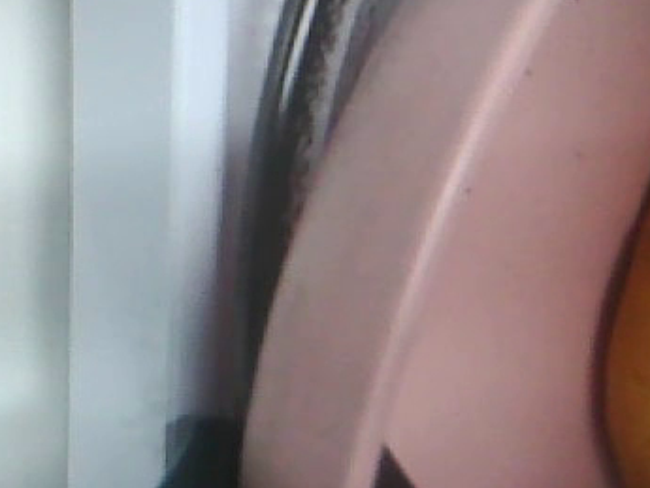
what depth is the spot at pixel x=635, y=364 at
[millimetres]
154
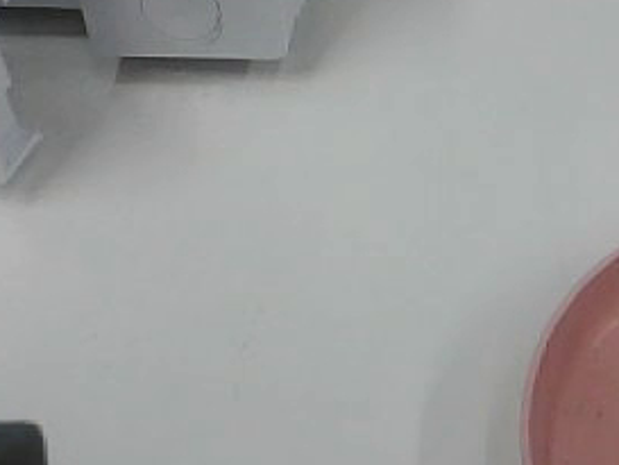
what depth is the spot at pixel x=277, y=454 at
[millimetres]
400
